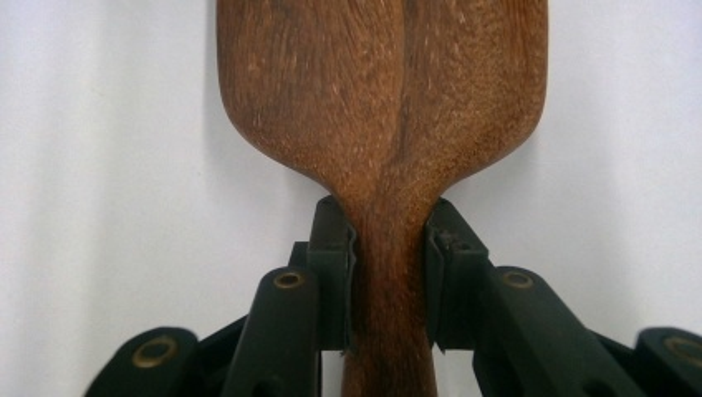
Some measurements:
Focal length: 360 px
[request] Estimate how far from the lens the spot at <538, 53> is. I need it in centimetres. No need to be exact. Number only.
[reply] 7
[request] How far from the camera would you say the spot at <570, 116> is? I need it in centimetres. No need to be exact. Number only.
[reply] 12
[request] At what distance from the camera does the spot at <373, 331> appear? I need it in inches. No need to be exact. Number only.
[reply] 3
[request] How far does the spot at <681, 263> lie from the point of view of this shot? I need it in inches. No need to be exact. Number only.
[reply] 4
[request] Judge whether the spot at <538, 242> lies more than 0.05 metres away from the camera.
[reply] Yes.
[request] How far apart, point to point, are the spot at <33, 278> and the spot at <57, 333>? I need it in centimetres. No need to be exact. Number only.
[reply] 2
